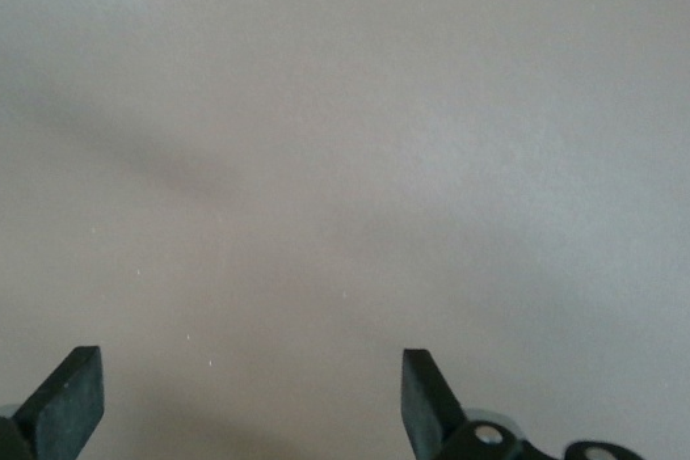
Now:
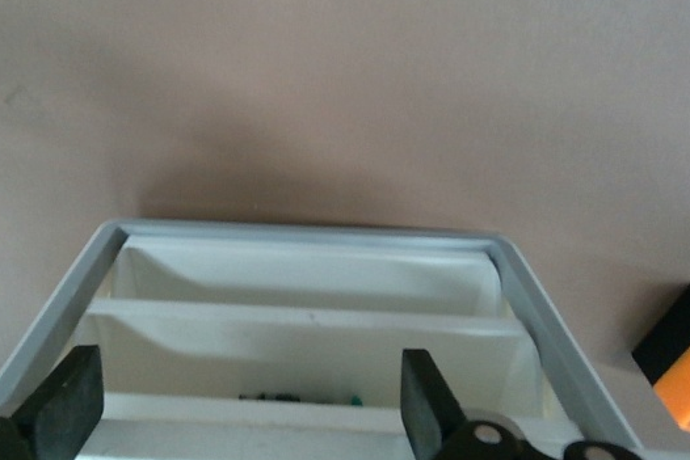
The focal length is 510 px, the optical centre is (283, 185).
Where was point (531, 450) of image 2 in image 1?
on the gripper
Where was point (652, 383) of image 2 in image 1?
out of view
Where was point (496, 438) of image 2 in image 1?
on the gripper
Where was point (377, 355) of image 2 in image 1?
out of view
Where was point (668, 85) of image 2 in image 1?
out of view
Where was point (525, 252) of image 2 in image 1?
out of view
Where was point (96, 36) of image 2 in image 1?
[121, 452]
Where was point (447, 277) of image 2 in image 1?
out of view
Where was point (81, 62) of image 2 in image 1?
out of view
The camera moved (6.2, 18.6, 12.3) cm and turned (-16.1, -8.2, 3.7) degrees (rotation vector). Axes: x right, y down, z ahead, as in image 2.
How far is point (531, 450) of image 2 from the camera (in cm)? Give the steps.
Same point in image 1: it moves with the camera, so can't triangulate
Estimated depth ≈ 10.5 cm
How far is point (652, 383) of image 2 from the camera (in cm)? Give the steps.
Same point in image 1: out of view, so can't triangulate
Estimated depth ≈ 36.3 cm
